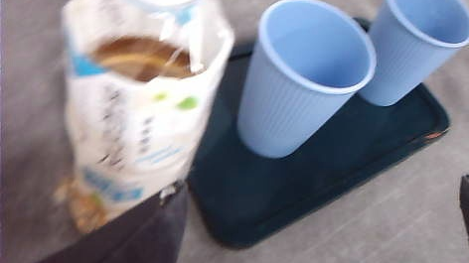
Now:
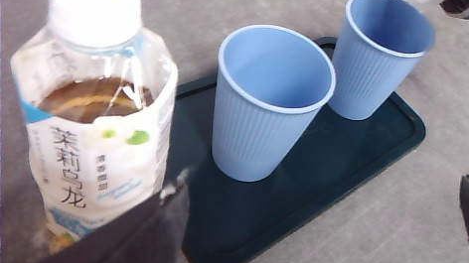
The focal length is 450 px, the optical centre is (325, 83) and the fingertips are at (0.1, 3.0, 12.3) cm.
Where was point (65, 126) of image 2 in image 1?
[118, 84]
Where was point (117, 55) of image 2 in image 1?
[179, 14]
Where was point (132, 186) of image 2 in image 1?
[171, 152]
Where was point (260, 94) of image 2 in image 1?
[300, 70]
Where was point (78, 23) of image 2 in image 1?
out of view
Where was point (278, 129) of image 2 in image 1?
[313, 108]
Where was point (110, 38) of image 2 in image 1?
out of view
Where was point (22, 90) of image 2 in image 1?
[74, 42]
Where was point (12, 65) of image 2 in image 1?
[66, 14]
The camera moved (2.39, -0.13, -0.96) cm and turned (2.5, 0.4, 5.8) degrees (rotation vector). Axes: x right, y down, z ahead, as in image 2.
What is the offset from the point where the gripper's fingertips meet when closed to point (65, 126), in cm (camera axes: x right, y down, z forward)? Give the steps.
In image 1: (118, 84)
Lens distortion: small
Without the rotation = (118, 84) rotated by (-2.5, -0.4, -5.8) degrees = (116, 125)
Disparity in x = 116 - 65 = 51 px
Pixels from centre = 116 - 325 = -209 px
Depth = (focal length * move right - pixels from centre * move ahead) / disparity = (450 * 2.39 - (-209) * (-0.96)) / 51 = (1075.5 - 200.64) / 51 = 874.86 / 51 = 17.2 cm
Right of the camera = (x - centre x) * depth / focal length = (65 - 325) * 17.2 / 450 = -9.9 cm
Down from the camera = (y - centre y) * depth / focal length = (126 - 83) * 17.2 / 450 = 1.6 cm
From the fingertips = (right, down, depth) - fingertips = (-9.9, 1.6, 17.2) - (0.1, 3.0, 12.3) = (-10.0, -1.4, 4.9) cm
Between the fingers? no
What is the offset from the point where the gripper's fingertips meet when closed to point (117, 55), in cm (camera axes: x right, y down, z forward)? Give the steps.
In image 1: (179, 14)
Lens distortion: small
Without the rotation = (179, 14) rotated by (-2.5, -0.4, -5.8) degrees = (171, 49)
Disparity in x = 171 - 117 = 54 px
Pixels from centre = 171 - 325 = -154 px
Depth = (focal length * move right - pixels from centre * move ahead) / disparity = (450 * 2.39 - (-154) * (-0.96)) / 54 = (1075.5 - 147.84) / 54 = 927.66 / 54 = 17.2 cm
Right of the camera = (x - centre x) * depth / focal length = (117 - 325) * 17.2 / 450 = -8.0 cm
Down from the camera = (y - centre y) * depth / focal length = (55 - 83) * 17.2 / 450 = -1.1 cm
From the fingertips = (right, down, depth) - fingertips = (-8.0, -1.1, 17.2) - (0.1, 3.0, 12.3) = (-8.1, -4.1, 4.9) cm
Between the fingers? no
